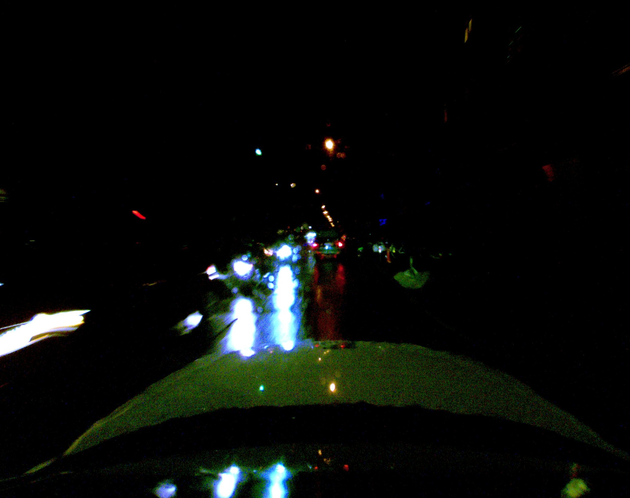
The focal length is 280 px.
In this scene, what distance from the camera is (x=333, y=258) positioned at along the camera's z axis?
16.6 meters

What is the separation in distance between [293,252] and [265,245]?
6.09 meters

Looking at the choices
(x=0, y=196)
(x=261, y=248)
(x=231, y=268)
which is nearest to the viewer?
(x=231, y=268)

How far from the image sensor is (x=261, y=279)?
29.0ft

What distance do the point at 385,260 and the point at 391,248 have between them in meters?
1.72

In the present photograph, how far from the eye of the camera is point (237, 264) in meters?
7.87

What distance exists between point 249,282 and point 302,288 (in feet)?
5.99

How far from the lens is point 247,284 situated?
26.3 feet

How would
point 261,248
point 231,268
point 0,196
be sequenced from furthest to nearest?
point 0,196 → point 261,248 → point 231,268

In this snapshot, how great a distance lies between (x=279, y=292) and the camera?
22.9ft

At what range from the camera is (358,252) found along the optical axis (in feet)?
54.6

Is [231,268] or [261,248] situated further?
[261,248]

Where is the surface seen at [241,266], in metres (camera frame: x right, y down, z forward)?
(-2.04, 0.48, 7.94)

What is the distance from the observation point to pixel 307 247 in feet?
54.9

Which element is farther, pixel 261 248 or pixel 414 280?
pixel 261 248

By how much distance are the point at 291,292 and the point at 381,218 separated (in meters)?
42.6

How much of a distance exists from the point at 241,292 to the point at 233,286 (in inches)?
24.1

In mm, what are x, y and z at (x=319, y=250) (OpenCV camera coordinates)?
(273, 66, 16633)

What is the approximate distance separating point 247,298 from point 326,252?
10.3 m

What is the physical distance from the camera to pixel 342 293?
6980 mm

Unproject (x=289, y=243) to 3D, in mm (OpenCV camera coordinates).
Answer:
(-1330, -272, 14724)

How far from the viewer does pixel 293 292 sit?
719cm
